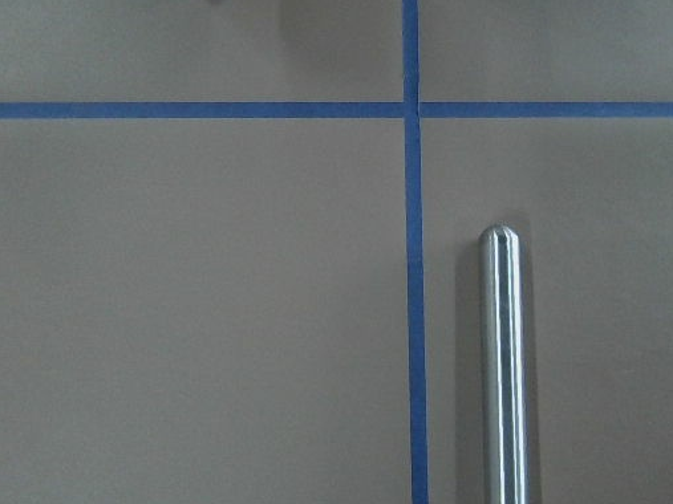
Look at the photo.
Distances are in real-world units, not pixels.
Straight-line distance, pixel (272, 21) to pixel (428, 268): 180 millimetres.
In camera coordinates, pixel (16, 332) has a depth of 372 millimetres.
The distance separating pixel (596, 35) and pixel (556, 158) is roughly 84 millimetres.
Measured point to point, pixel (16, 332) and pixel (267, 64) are 220 millimetres apart.
